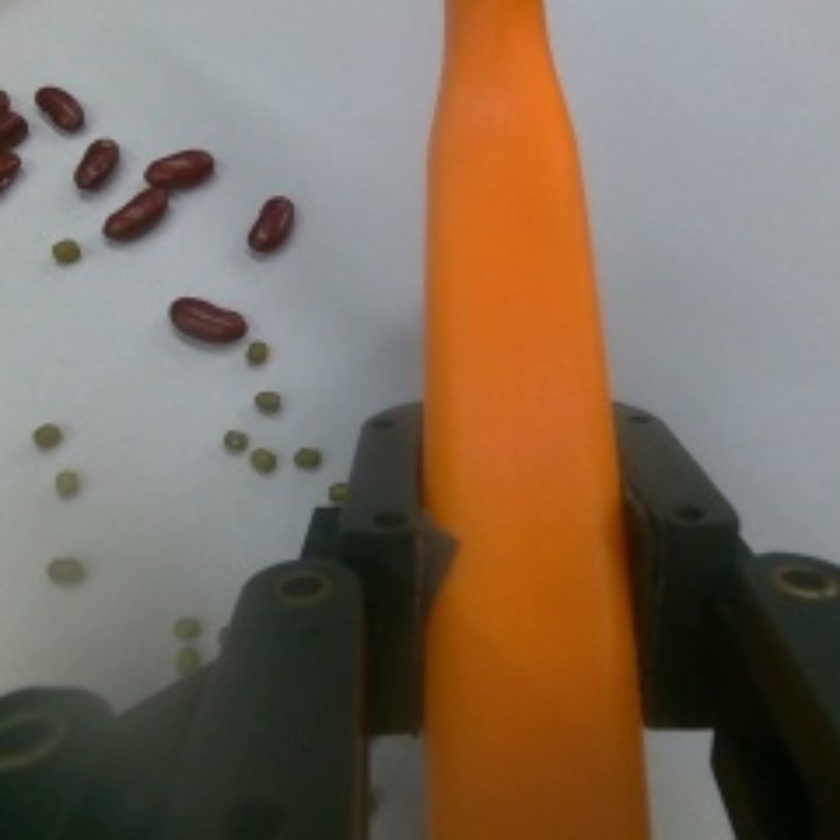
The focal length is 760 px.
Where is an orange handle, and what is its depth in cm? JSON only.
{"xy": [533, 726], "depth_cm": 7.2}
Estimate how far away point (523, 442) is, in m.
0.082
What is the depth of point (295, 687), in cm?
5.8
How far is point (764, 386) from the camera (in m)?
0.174
